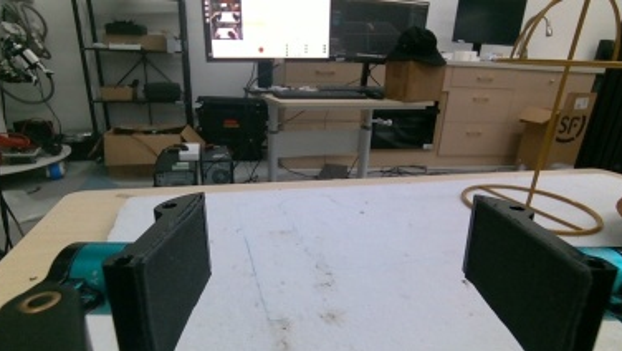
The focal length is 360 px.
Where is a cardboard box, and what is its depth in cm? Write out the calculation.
Pixel: (412, 78)
Opposite edges: (386, 81), (442, 81)
Size in pixels = 442 − 386 = 56 px
Physical size ≈ 26.8 cm
Distance = focal length × physical size / size in pixels = 360 × 26.8 / 56 = 172.3 cm
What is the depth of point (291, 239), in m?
0.373
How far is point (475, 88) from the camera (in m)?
2.819
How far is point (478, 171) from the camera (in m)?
3.029
